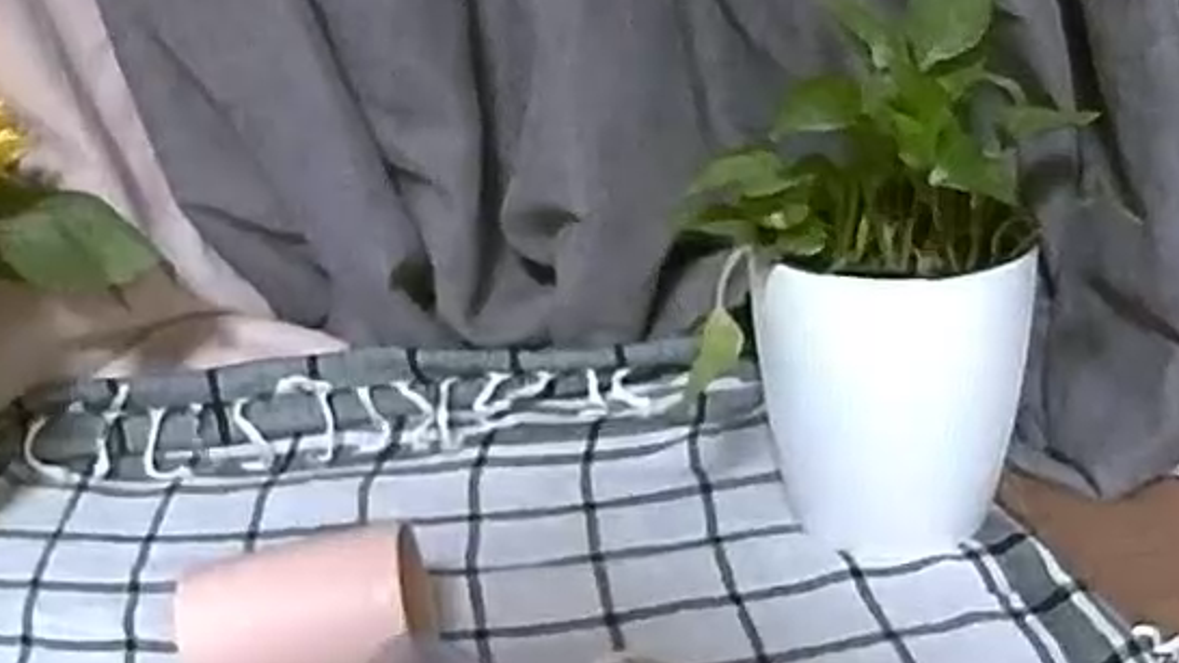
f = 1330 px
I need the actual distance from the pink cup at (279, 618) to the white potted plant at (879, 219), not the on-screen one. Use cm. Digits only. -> 32.4
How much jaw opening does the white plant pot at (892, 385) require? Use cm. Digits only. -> 12.0
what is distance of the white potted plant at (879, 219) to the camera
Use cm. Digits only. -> 61.1
